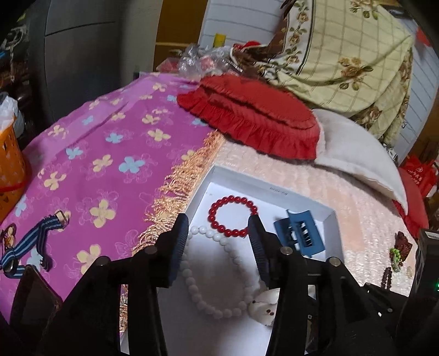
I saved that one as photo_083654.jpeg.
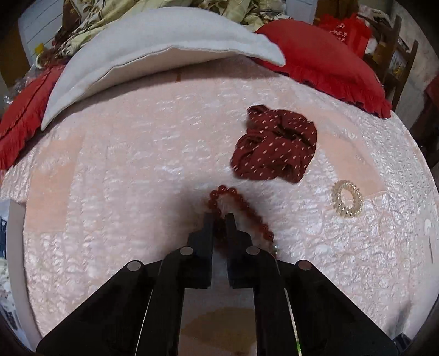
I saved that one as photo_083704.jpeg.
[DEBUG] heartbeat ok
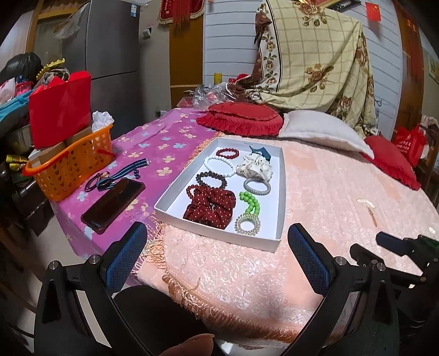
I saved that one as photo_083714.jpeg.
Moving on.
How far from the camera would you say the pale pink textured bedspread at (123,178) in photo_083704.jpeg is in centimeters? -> 14.3 centimeters
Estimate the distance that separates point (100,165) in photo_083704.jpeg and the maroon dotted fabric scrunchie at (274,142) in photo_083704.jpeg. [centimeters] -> 17.3 centimeters
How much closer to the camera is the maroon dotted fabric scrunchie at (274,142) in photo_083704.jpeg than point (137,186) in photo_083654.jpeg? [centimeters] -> 9.1 centimeters
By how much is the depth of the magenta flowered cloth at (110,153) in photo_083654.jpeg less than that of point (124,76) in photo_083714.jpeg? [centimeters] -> 76.1 centimeters
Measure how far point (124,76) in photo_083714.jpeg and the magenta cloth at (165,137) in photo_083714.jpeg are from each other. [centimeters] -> 92.6 centimeters
